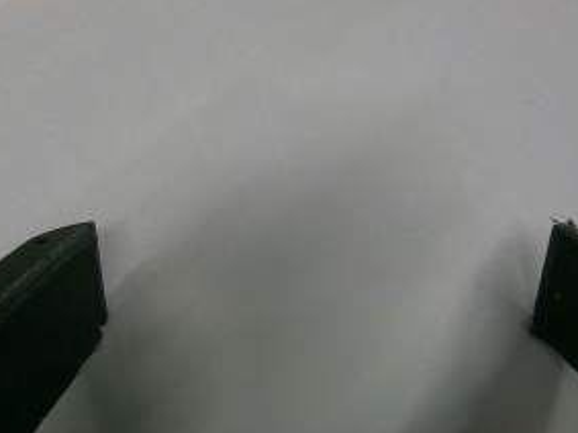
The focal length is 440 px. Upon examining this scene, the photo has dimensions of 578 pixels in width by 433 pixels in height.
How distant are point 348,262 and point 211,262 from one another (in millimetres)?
34

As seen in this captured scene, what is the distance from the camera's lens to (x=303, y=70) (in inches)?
5.30

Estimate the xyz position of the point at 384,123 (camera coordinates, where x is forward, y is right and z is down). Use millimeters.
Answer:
(127, 27, -27)

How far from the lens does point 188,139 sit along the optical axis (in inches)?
4.89

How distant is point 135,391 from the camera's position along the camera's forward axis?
0.314ft

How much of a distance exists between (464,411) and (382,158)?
0.214 ft

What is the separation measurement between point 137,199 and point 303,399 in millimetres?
65

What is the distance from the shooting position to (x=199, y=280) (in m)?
0.109

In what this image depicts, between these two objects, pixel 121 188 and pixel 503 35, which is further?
pixel 503 35

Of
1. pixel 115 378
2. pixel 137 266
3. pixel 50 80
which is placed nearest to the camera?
pixel 115 378

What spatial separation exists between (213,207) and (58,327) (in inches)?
2.04

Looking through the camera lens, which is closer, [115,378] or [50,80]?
[115,378]

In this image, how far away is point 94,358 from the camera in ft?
0.286

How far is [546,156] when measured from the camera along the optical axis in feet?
0.407

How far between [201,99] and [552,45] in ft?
0.371

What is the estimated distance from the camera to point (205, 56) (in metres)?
0.137

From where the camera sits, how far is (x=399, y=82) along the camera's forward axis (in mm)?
133

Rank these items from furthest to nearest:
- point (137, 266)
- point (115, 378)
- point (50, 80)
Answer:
point (50, 80) → point (137, 266) → point (115, 378)

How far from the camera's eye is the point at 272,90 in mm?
131

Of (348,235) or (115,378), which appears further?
(348,235)

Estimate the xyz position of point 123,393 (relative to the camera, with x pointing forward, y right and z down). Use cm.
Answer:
(9.1, -3.4, 3.7)

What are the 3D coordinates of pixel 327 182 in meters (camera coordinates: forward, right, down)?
(0.119, 0.010, -0.009)

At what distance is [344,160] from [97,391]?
0.081 metres
